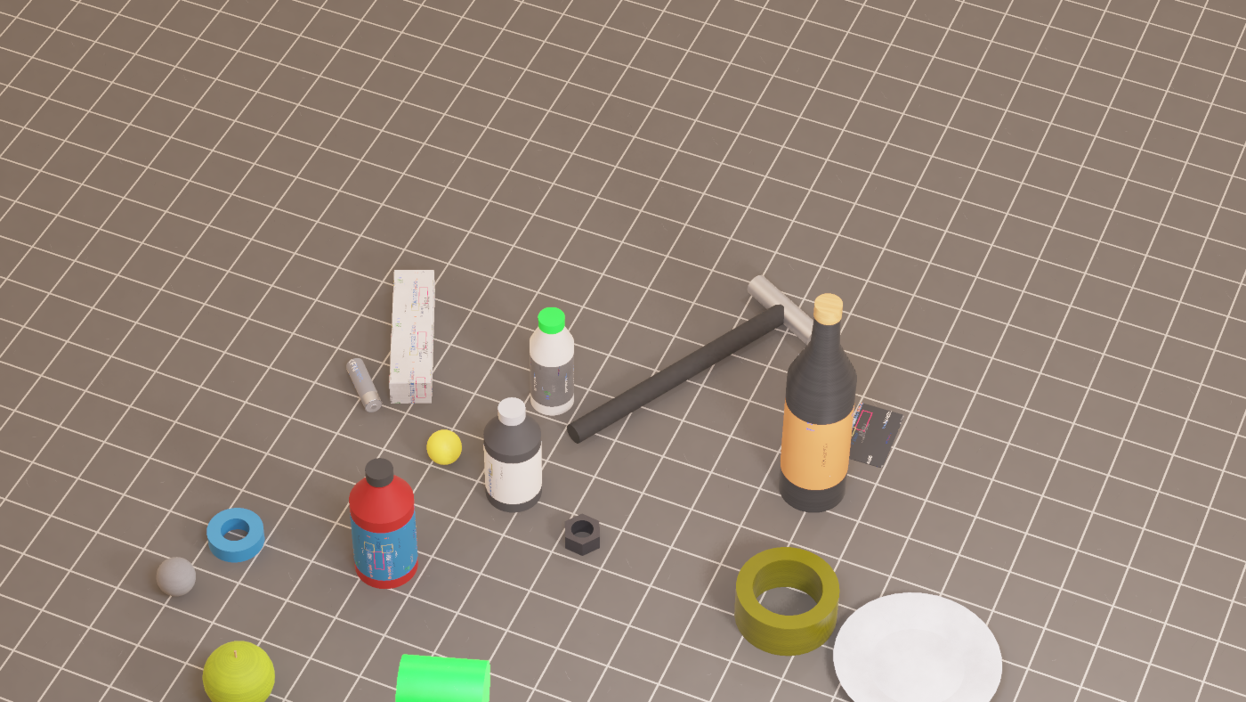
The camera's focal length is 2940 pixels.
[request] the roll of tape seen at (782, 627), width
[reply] About 0.11 meters
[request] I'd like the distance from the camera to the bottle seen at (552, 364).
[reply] About 3.33 meters
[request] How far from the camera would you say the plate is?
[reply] About 3.17 meters
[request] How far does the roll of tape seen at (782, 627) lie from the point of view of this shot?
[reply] About 3.13 meters
